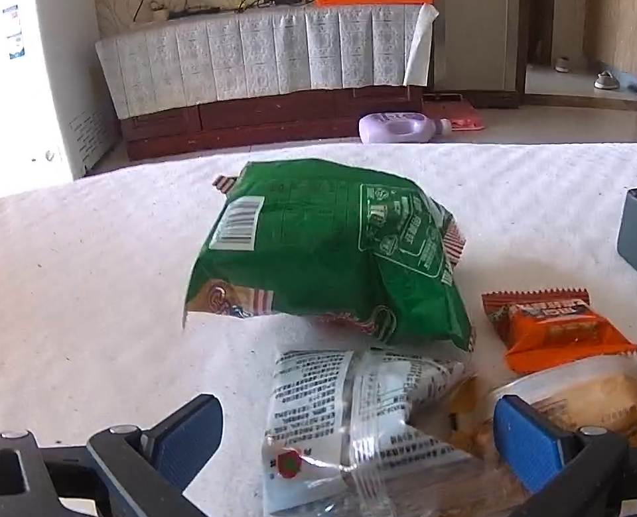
the crumpled green foil snack bag located at <334, 250> depth from viewpoint (millimeters) = 192
the white textured cloth located at <29, 303> range from camera (millimeters) = 282
shallower of the orange wrapped bar located at <560, 329> and the spot at <59, 133> = orange wrapped bar located at <560, 329>
distance camera to the spot at <578, 53> (millimeters) = 3066
